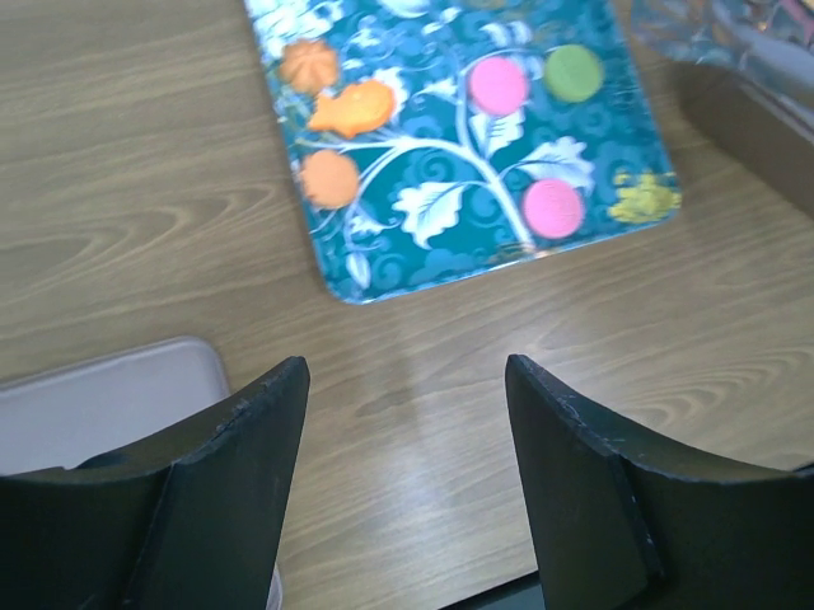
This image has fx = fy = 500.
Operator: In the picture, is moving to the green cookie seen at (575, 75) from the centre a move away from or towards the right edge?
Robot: Towards
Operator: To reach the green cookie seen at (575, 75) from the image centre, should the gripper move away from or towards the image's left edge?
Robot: Away from
